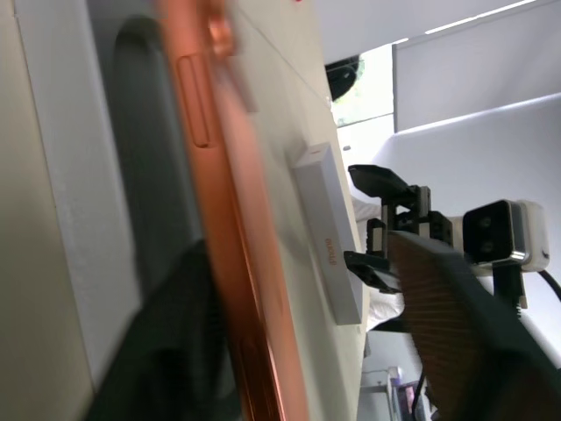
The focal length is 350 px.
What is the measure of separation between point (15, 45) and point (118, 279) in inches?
2.51

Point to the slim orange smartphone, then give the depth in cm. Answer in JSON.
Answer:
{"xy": [230, 263], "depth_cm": 6.8}

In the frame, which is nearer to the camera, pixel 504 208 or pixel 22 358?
pixel 22 358

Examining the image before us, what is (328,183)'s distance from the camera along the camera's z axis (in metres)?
0.37

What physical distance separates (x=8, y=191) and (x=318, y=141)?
43.7cm

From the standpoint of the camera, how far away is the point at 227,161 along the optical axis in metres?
0.07

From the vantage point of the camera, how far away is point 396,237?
0.324ft

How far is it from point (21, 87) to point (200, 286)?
6.8 cm

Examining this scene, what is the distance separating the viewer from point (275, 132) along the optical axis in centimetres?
29.5

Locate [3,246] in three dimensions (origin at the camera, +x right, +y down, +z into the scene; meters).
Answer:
(-0.060, 0.007, 0.074)

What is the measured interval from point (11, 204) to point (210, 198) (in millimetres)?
49

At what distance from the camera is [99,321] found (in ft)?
0.29

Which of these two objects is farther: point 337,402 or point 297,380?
point 337,402

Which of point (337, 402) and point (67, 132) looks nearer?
point (67, 132)

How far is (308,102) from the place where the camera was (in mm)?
480

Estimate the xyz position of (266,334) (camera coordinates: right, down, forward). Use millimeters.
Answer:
(-3, 25, 71)

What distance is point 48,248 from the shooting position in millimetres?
83

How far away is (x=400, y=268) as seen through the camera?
3.74 inches
